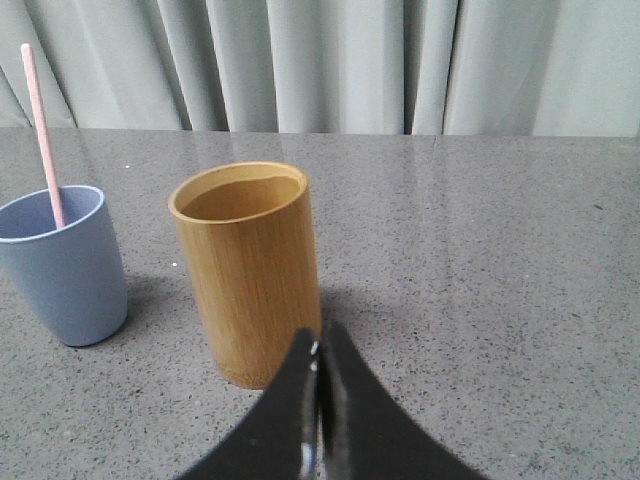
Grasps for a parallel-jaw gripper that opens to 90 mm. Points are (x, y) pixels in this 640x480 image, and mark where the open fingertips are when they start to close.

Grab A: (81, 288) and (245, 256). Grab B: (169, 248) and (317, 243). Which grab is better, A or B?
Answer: B

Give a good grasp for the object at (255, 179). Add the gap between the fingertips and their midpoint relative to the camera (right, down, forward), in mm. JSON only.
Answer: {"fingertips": [[173, 257], [321, 228]], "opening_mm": 90, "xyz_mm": [-41, 8, 297]}

